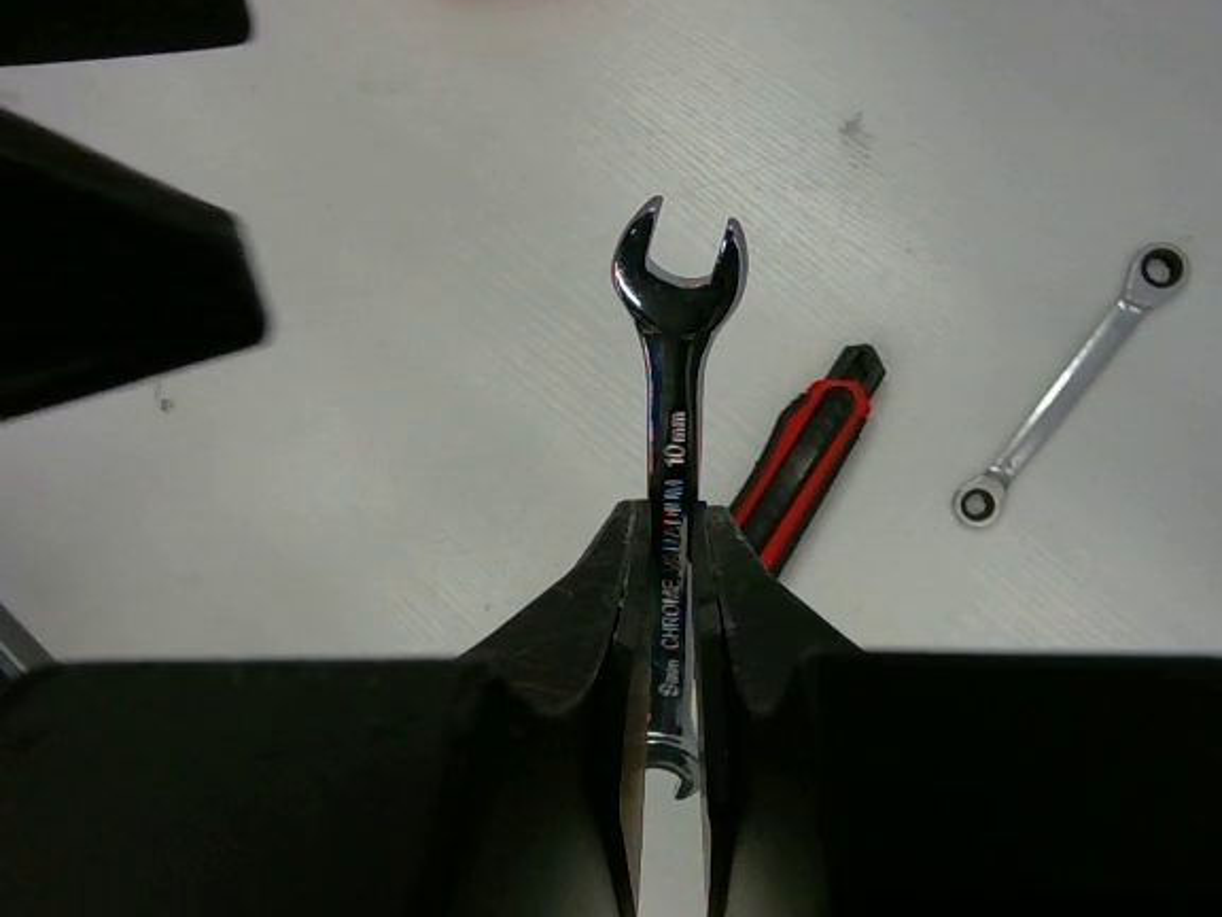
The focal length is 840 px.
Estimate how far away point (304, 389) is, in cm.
40.0
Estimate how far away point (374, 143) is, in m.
0.401
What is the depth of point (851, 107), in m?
0.361
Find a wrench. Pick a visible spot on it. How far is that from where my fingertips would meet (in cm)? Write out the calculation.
Where the fingertips would meet: at (671, 521), depth ≈ 14.9 cm
Wrench: at (1157, 274), depth ≈ 33.4 cm
Forward = object depth − fingertip depth = 33.4 − 14.9 = 18.5 cm
Right of the fingertips ≈ 19.6 cm
Down from the fingertips ≈ -7.3 cm
Straight-line distance = √(forward² + right² + down²) = √(18.5² + 19.6² + (-7.3)²) = 27.9 cm
